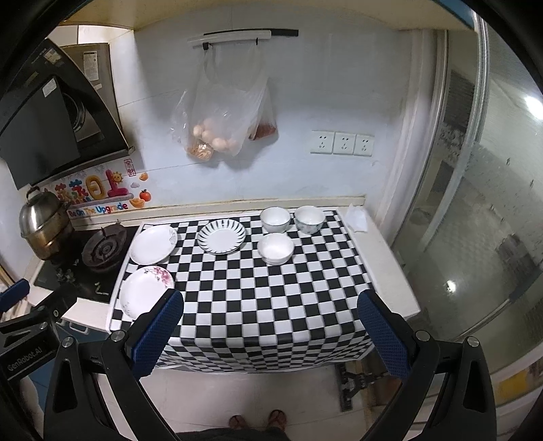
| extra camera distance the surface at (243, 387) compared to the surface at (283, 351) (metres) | 0.477 |
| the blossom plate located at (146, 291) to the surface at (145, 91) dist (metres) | 0.703 |
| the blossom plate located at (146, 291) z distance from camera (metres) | 0.588 |
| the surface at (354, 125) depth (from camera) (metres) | 0.686 |
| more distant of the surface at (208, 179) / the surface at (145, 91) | surface at (208, 179) |
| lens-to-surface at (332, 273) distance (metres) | 0.649 |
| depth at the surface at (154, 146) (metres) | 0.672 |
